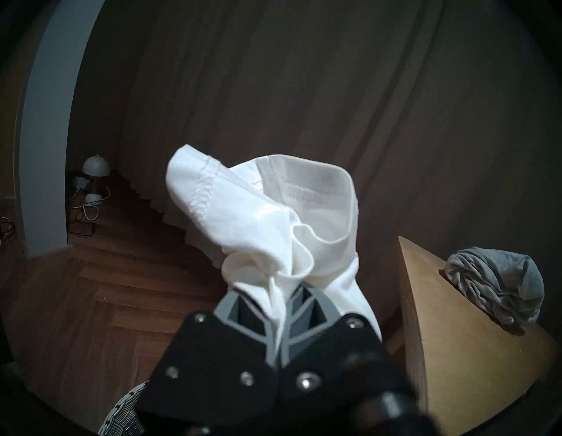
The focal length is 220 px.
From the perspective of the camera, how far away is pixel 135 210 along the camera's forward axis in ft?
4.517

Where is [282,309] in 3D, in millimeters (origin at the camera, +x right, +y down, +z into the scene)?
(2, 40, 90)

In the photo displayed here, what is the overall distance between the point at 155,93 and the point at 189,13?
571mm

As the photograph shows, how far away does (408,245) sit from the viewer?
324mm

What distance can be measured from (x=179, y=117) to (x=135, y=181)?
0.691 meters

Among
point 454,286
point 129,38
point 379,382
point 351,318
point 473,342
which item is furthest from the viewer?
point 129,38

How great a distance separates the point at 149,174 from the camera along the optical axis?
4.760 feet

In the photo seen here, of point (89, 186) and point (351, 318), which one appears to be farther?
point (89, 186)

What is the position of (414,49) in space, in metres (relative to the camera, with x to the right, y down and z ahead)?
(0.516, -0.630, 0.663)

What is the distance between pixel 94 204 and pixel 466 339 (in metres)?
1.733

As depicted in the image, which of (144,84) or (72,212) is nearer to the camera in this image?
(72,212)

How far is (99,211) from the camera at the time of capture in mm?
1204

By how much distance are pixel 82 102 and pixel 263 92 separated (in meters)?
1.371

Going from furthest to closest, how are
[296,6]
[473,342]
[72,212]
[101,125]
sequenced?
[101,125], [72,212], [296,6], [473,342]

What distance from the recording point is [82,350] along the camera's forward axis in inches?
21.80

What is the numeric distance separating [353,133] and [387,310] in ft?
2.565

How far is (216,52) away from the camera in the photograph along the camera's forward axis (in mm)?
1048

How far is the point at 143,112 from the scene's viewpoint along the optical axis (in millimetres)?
1410

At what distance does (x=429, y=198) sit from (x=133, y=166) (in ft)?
6.264

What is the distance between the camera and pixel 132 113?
1.482m

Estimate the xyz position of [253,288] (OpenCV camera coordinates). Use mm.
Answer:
(-11, 33, 97)

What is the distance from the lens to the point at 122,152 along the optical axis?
161.4cm

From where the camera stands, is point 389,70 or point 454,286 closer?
point 454,286
